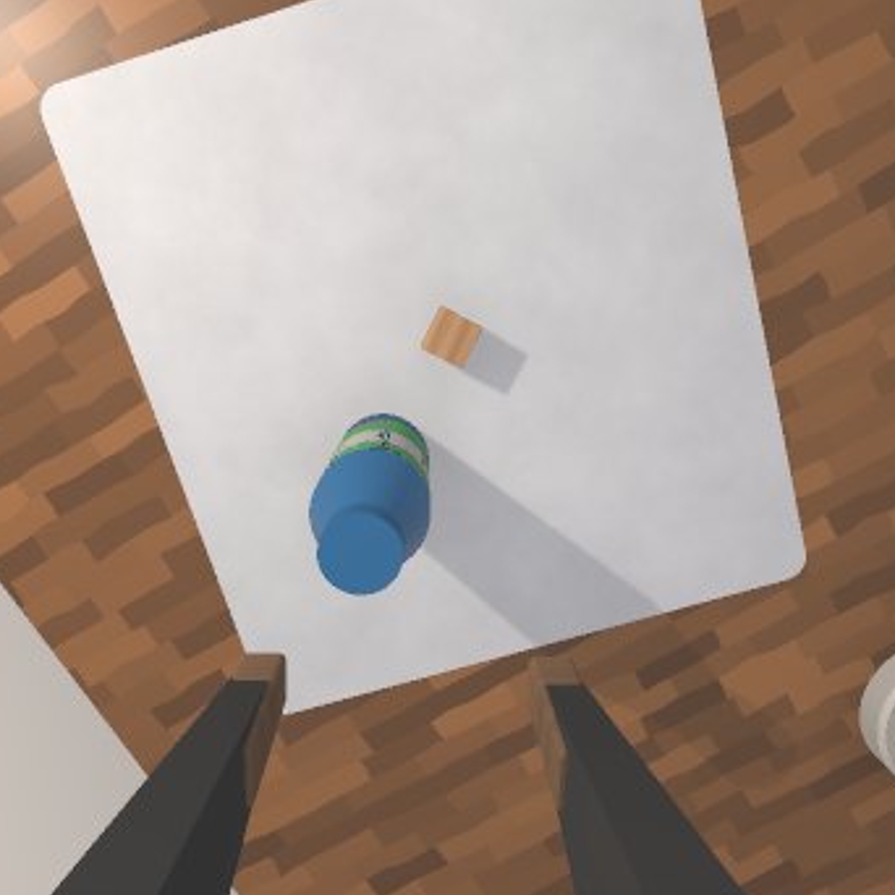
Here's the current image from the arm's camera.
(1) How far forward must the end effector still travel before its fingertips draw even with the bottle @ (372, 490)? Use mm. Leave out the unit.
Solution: 134
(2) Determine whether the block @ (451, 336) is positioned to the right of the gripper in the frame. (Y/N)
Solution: Y
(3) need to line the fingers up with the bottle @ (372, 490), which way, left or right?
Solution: left
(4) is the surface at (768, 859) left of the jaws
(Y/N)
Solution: N
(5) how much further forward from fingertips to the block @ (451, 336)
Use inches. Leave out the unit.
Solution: 9.3
